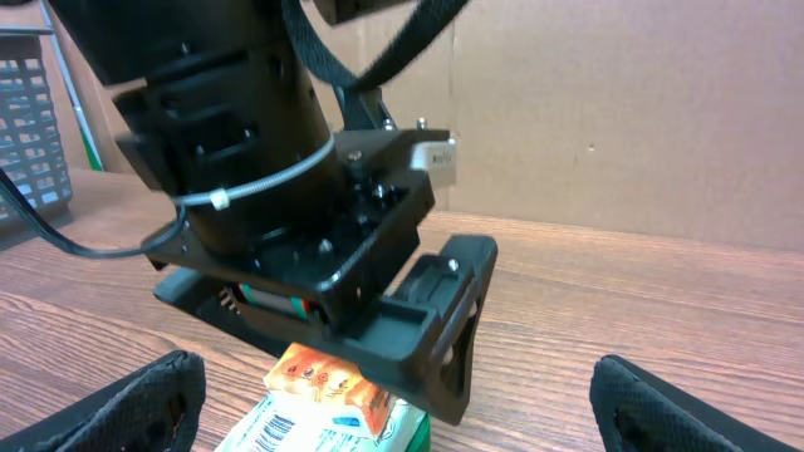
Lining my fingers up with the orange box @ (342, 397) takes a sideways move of 1.8 cm to the left.
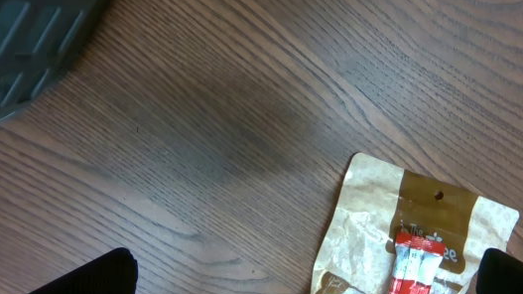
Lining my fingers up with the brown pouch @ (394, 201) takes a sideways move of 7.2 cm to the right.
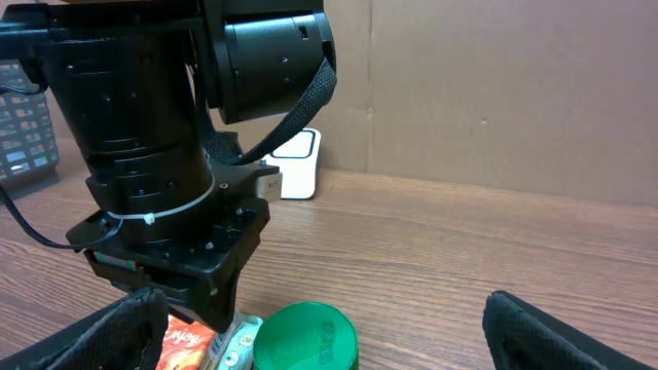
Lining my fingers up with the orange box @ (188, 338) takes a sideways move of 10.4 cm to the left.
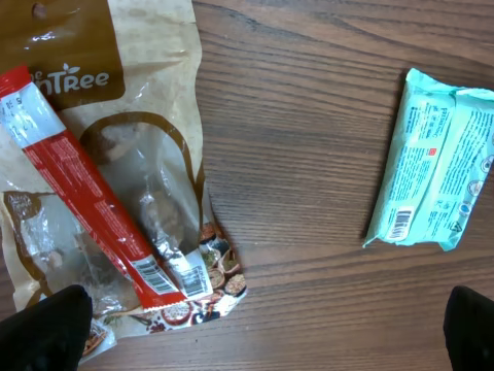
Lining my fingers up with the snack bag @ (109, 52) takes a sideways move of 8.1 cm to the left.
